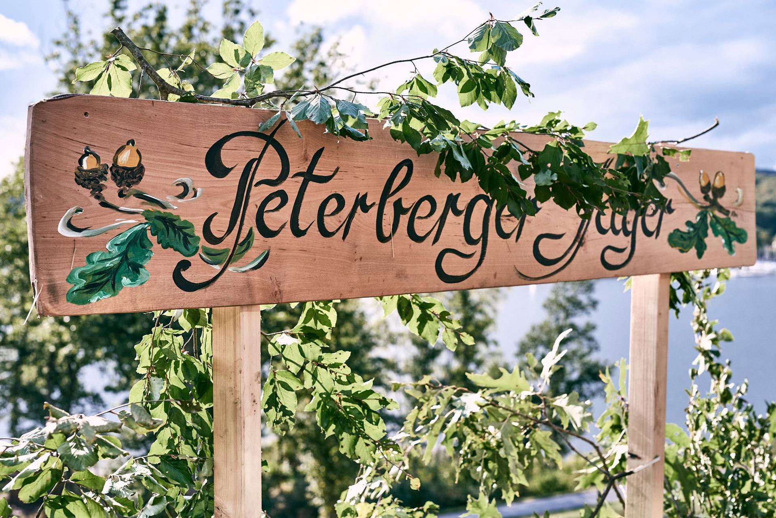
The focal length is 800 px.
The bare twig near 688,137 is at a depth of 1.38 m.
